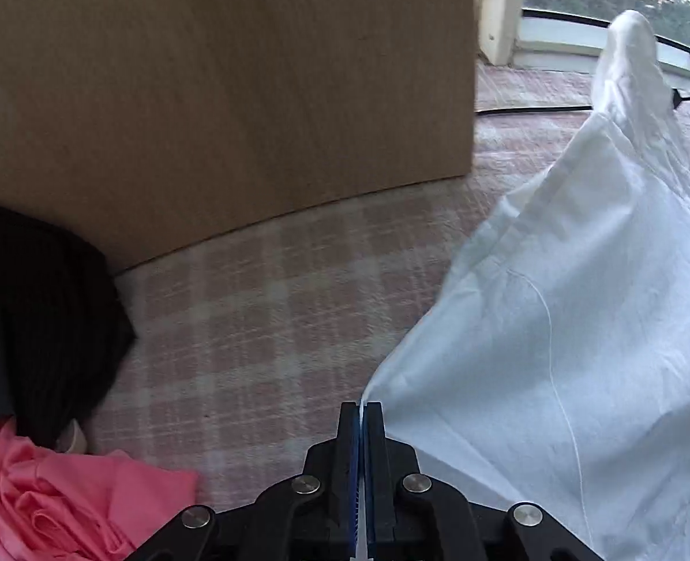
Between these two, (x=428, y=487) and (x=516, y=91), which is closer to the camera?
(x=428, y=487)

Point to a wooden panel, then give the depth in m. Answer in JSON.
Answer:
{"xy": [224, 73], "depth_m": 0.140}

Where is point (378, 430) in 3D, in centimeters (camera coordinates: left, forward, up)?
(-1.0, 9.6, -4.4)

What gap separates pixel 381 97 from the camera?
0.163 metres

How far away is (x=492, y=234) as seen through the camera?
0.516 feet

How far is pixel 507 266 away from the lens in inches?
5.83

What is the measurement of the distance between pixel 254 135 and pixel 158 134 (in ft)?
0.173

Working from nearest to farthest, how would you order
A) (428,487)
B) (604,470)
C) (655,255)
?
(428,487)
(604,470)
(655,255)

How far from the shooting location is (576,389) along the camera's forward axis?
0.412 feet

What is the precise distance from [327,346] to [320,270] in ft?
0.119

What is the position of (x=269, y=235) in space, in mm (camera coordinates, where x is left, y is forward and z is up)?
(39, 179, 24)

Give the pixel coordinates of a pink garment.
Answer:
[62,504]

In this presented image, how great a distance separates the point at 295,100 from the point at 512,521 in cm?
18.4

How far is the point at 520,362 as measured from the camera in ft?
0.428

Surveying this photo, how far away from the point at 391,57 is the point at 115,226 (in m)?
0.194

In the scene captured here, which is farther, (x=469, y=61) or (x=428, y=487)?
(x=469, y=61)

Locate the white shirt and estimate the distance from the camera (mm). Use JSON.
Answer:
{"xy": [598, 331], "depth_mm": 134}

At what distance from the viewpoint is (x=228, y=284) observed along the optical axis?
17.3cm

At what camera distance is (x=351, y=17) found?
126 mm

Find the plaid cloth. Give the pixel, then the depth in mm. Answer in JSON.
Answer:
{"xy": [274, 296], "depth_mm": 165}

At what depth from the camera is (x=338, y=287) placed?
162 mm
